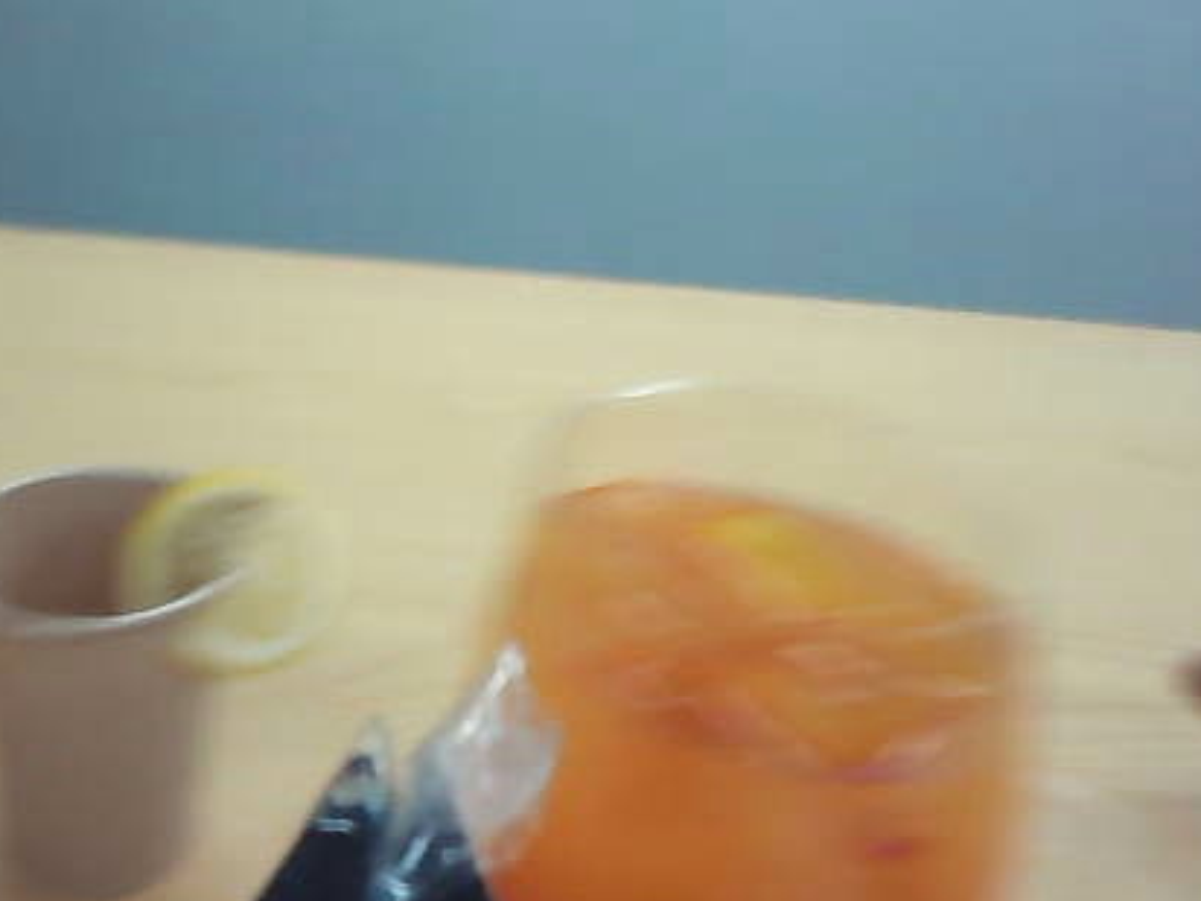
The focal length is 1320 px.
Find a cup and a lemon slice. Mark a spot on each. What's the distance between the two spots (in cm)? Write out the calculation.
Cup: pixel (88, 712), depth: about 31.3 cm
Lemon slice: pixel (217, 523), depth: about 33.2 cm
Offset across the image: about 4.8 cm
Depth offset = 33.2 - 31.3 = 1.9 cm
Distance = sqrt(offset across the image^2 + depth offset^2) = sqrt(4.8^2 + 1.9^2) = 5.2 cm
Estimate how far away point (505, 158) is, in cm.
188.7
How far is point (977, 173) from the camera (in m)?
1.98
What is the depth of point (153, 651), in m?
0.31
